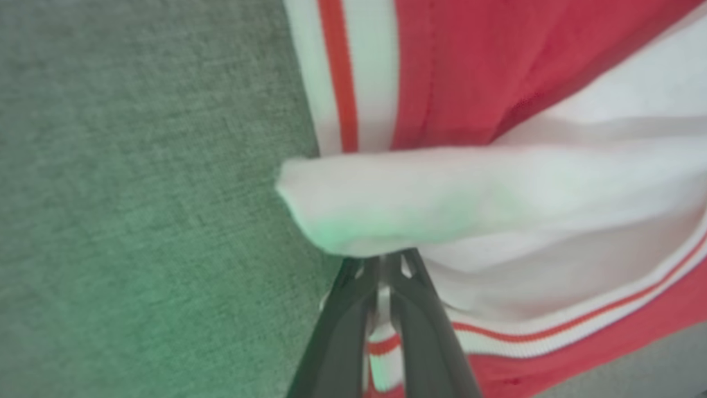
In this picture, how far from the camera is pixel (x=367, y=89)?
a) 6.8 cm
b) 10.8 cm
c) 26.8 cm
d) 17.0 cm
a
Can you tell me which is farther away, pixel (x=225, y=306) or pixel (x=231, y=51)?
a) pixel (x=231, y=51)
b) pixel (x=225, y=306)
b
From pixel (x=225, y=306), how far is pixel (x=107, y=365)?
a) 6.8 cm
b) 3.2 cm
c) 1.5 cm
b
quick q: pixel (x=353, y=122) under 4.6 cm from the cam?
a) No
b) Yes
a
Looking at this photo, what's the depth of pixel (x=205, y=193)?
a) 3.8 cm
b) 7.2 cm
b
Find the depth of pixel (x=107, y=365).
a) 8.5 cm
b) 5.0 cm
a
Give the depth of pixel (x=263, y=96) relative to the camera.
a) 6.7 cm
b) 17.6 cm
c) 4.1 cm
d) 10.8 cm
a
